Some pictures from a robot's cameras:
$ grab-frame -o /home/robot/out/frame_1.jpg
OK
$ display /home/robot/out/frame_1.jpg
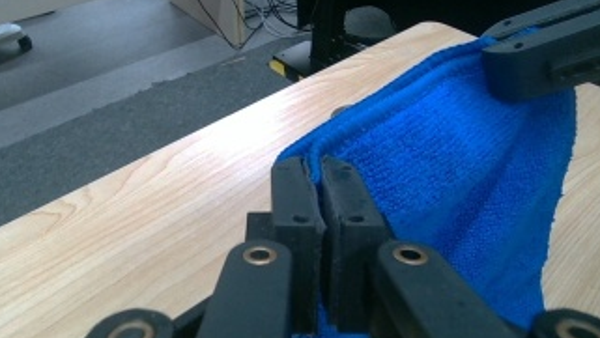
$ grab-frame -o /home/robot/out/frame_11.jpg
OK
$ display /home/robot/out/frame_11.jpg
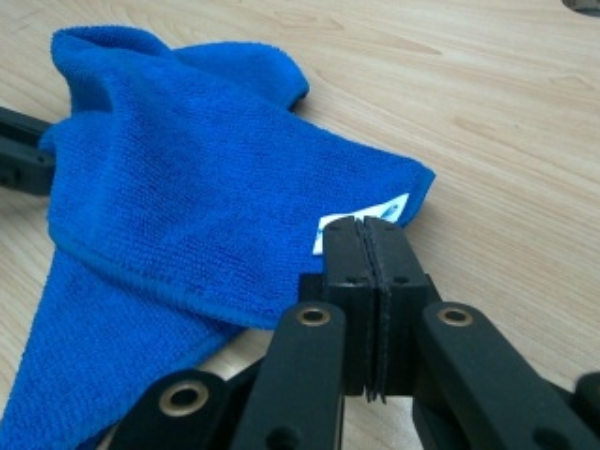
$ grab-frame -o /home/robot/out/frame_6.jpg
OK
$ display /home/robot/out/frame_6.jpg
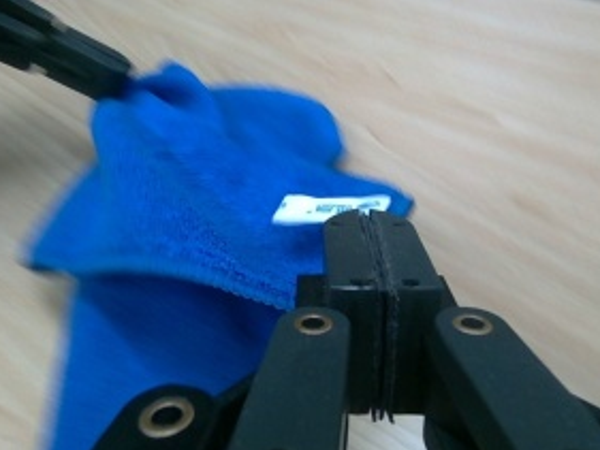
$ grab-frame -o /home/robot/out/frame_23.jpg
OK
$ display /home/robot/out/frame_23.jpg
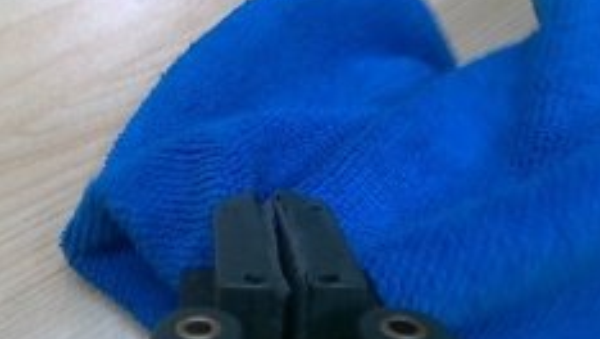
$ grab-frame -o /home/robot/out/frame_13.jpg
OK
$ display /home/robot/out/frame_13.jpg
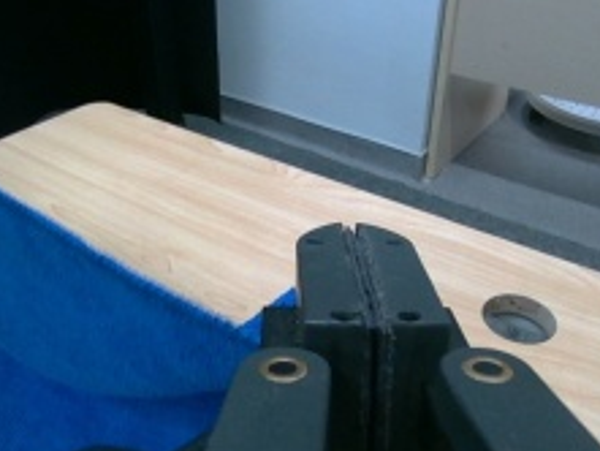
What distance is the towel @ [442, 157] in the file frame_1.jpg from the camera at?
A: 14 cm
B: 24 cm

A

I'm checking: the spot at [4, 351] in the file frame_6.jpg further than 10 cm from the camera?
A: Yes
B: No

A

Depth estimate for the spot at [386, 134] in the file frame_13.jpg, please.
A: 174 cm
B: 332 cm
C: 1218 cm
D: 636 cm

A

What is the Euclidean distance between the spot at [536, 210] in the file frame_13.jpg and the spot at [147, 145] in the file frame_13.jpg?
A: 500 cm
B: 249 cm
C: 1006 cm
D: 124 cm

D

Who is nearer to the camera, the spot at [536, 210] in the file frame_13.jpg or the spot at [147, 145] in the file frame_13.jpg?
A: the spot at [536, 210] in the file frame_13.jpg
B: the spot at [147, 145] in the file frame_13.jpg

B

